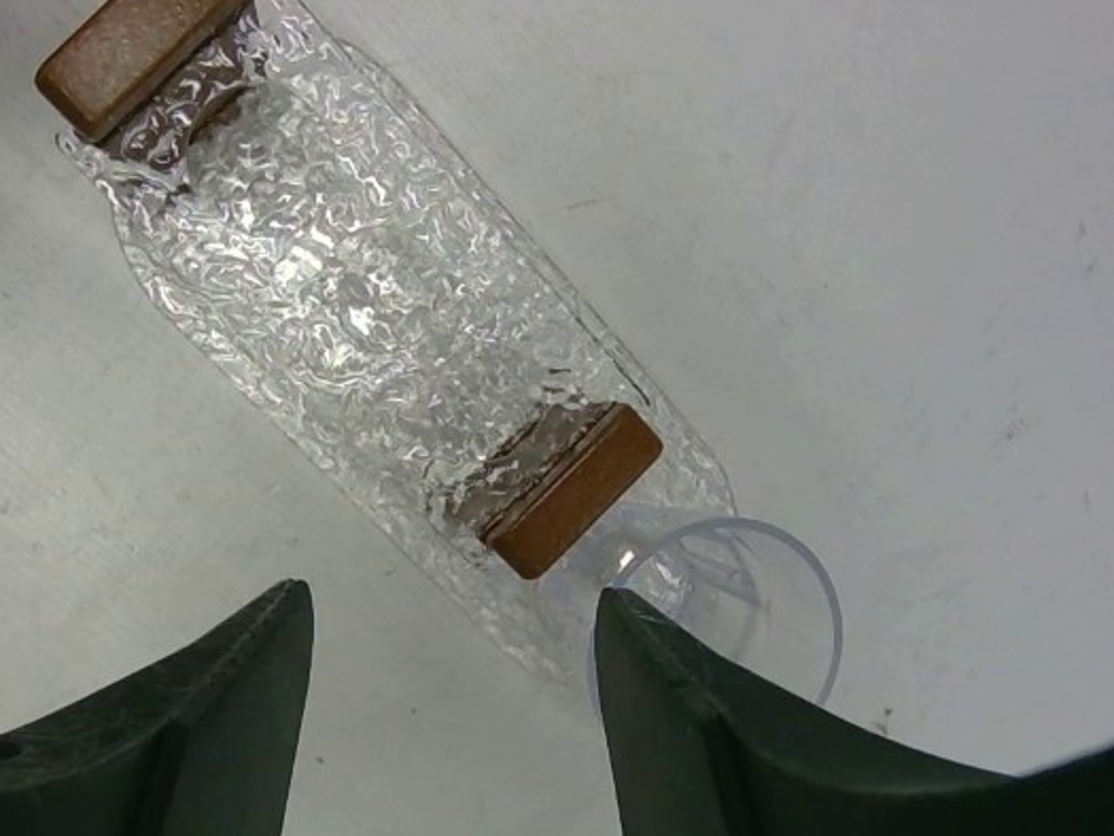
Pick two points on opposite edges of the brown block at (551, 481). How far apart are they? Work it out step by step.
True span: about 5.8 cm
Edges: (489, 545), (626, 406)
Apparent span = sqrt((626 - 489)^2 + (545 - 406)^2) = 195 px
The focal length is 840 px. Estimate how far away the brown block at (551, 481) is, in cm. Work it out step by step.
Distance = focal length * true span / apparent span = 840 * 5.8 / 195 = 25.0 cm
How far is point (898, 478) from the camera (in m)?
0.361
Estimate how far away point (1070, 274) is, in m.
0.362
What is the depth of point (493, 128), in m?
0.308
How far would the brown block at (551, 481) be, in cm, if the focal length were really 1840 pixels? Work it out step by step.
Distance = focal length * true span / apparent span = 1840 * 5.8 / 195 = 54.7 cm
